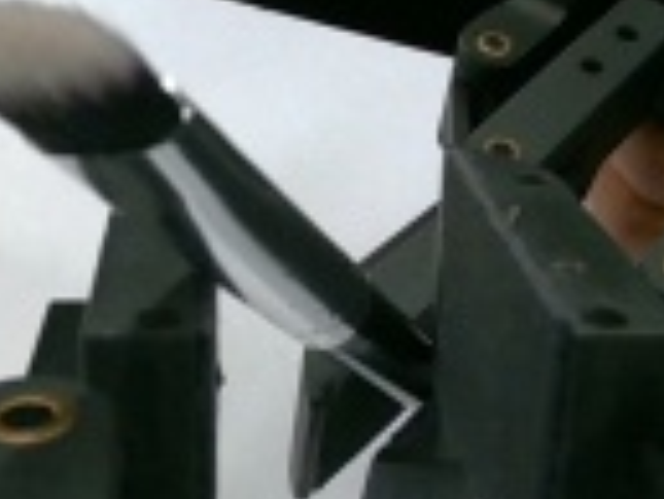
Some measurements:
How far into the scene is the makeup brush at pixel (177, 192), counting from the camera, in cm? Digits only.
7.0
Which is nearest the camera out of the point at (2, 167) and the point at (507, 59)?
point at (507, 59)
Okay, the point at (553, 398) versus the point at (460, 460): which one's closer to the camera?
point at (553, 398)
Distance, the point at (7, 460) to the makeup brush at pixel (177, 192), in cm? Digits only.
2.0
